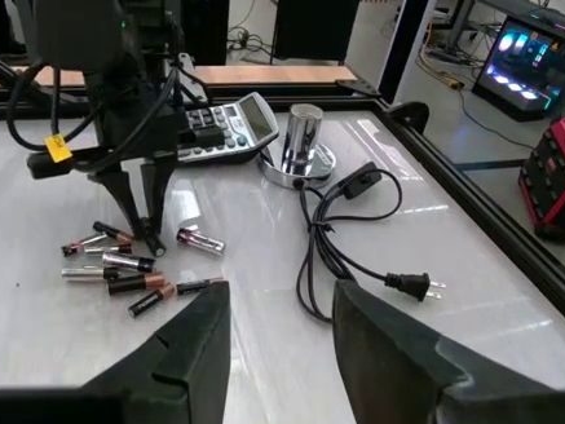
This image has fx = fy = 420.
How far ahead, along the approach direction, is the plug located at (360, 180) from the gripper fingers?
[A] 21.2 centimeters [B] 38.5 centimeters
B
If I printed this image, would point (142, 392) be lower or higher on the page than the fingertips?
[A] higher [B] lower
B
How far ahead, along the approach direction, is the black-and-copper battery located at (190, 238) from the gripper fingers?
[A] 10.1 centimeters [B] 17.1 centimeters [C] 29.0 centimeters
C
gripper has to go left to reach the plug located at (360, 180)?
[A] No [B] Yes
A
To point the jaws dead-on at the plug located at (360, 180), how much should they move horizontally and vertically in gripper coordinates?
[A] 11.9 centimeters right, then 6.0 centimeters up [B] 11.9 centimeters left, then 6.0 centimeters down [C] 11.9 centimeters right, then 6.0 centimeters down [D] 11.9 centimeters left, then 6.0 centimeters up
C
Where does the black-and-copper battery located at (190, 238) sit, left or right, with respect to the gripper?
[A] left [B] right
A
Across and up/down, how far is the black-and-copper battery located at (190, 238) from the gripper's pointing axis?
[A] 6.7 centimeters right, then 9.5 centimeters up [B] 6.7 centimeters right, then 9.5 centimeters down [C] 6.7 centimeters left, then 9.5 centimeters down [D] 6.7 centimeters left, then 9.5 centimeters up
C
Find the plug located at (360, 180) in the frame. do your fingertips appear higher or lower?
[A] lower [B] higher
A
